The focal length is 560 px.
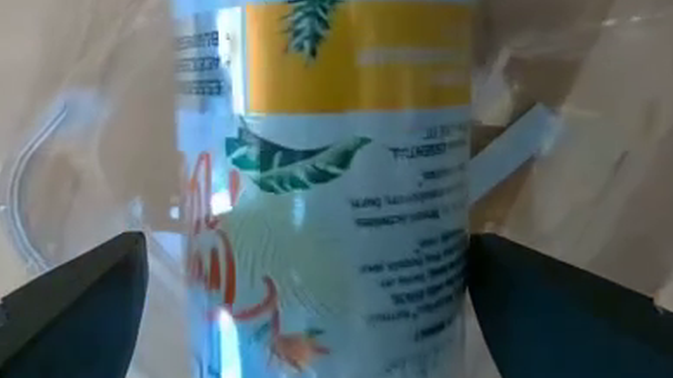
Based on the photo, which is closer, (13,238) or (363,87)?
(363,87)

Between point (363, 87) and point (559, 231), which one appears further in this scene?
point (559, 231)

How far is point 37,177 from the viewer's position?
0.472ft

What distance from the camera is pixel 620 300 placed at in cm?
8.3

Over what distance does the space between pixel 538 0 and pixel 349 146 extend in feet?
0.273

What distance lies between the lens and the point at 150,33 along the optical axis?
0.137 meters

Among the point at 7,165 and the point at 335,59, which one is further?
the point at 7,165

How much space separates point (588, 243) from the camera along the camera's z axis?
0.503ft

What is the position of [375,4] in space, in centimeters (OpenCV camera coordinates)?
(0.5, -2.6, 8.0)

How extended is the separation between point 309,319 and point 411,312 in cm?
1.7

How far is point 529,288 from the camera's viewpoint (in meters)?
0.091

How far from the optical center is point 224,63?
0.082 meters

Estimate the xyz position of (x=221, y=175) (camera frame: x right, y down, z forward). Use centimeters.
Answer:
(-1.8, -0.2, 8.5)

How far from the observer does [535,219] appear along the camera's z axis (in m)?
0.151

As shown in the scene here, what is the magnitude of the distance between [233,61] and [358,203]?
0.028 metres

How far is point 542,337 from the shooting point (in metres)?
0.089

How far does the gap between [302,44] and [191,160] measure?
2.7 cm
